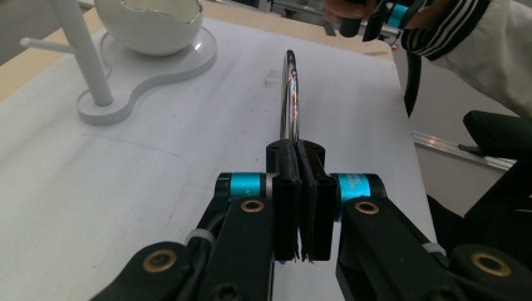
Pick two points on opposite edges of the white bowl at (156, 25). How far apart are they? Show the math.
True size ≈ 11.7 cm
Opposite edges: (106, 28), (200, 28)
Size in pixels = 200 - 106 = 94 px
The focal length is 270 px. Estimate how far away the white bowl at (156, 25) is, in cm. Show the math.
Distance from the camera = focal length · true size / size in pixels = 270 · 11.7 / 94 = 33.6 cm
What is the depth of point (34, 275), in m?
0.21
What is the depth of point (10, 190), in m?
0.25
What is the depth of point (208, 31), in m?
0.45
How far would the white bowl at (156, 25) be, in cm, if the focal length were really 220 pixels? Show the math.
Distance from the camera = focal length · true size / size in pixels = 220 · 11.7 / 94 = 27.4 cm
